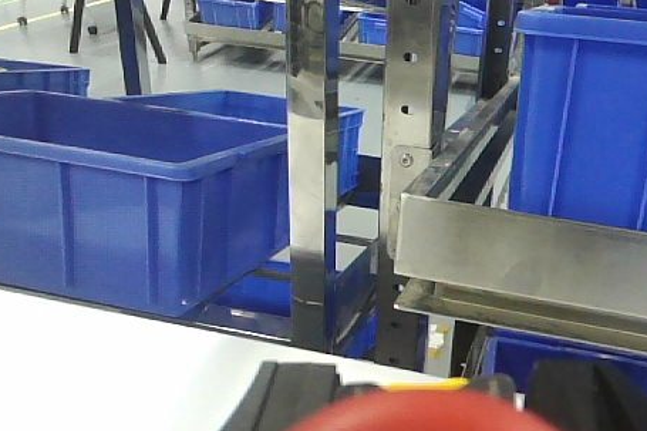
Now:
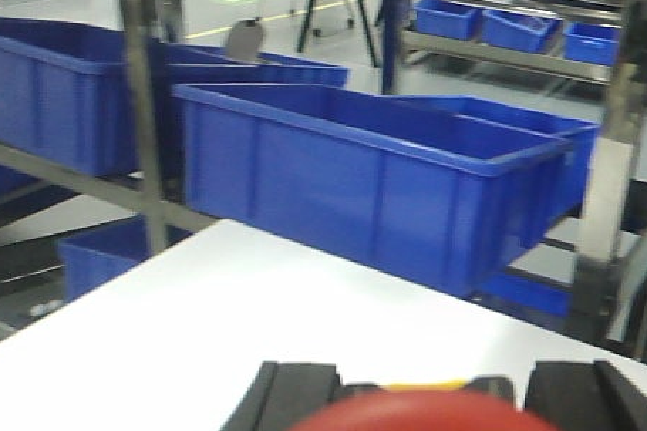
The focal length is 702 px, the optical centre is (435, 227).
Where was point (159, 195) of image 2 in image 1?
out of view
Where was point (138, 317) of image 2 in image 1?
out of view
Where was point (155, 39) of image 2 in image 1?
out of view
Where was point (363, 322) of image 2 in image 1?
[34, 365]
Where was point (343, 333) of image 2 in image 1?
[5, 383]
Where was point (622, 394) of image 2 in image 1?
on the gripper
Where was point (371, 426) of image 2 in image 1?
on the gripper
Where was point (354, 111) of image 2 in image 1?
[73, 117]
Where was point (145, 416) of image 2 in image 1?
out of view
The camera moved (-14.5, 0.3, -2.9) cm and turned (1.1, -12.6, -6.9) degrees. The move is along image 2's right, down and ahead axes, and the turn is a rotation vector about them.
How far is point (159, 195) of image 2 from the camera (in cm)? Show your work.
In image 1: out of view, so can't triangulate
Estimated depth ~ 103.6 cm
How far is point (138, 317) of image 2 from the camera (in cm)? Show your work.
In image 1: out of view, so can't triangulate
Estimated depth ~ 68.0 cm
